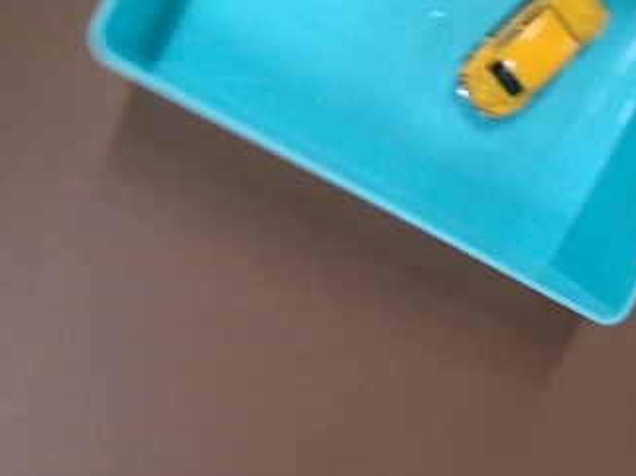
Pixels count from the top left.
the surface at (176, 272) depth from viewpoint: 49.5 cm
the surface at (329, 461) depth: 52.8 cm
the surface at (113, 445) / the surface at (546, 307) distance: 30.7 cm
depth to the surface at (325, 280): 50.6 cm
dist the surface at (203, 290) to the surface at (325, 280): 7.8 cm
